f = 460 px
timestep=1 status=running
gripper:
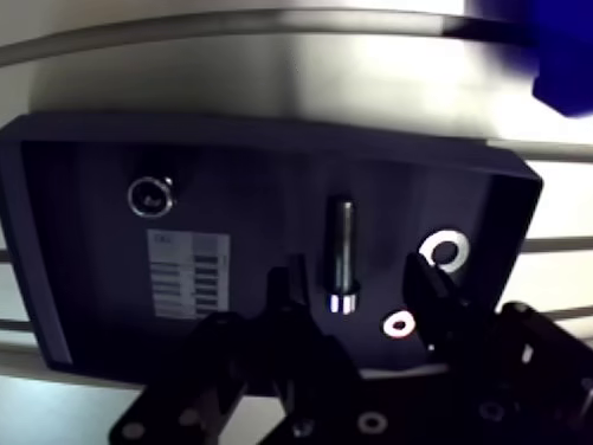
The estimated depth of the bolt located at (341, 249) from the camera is 18.2 cm.
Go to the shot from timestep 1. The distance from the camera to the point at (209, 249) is 19.2 cm.
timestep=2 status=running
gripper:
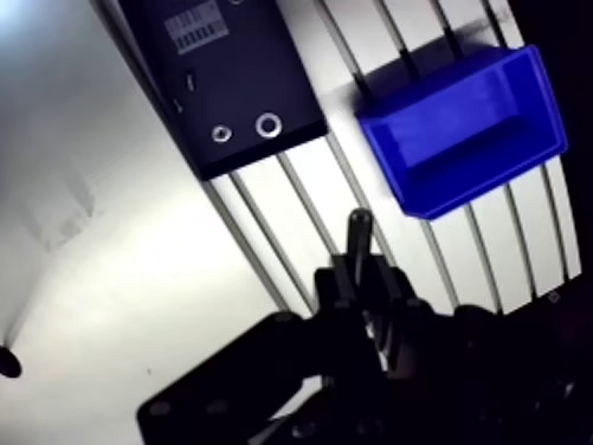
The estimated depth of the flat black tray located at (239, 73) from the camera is 39.4 cm.
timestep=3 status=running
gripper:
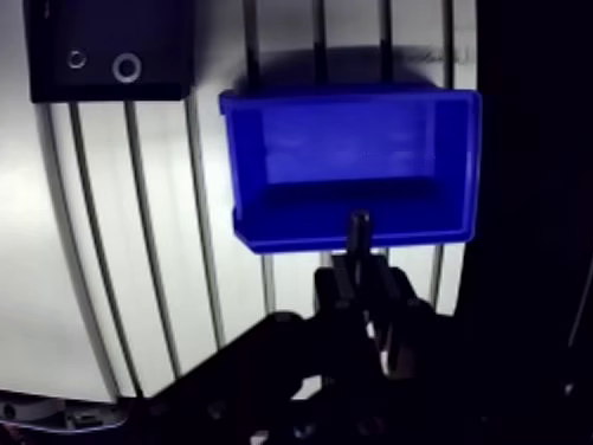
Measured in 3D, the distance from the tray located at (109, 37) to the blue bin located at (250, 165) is 14.9 cm.
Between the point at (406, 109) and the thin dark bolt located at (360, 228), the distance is 19.7 cm.
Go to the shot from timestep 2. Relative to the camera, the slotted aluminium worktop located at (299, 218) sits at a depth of 46.1 cm.
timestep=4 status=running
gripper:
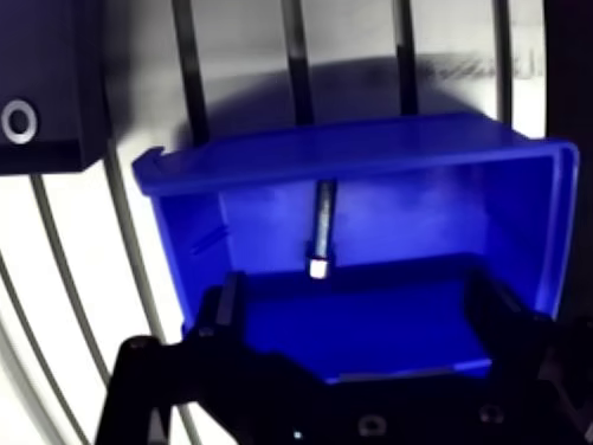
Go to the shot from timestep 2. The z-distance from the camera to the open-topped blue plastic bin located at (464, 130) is 42.5 cm.
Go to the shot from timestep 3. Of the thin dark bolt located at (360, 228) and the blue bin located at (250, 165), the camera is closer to the thin dark bolt.
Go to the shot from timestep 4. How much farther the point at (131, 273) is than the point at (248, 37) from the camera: 5.1 cm.
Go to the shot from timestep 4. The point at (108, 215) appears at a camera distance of 23.0 cm.
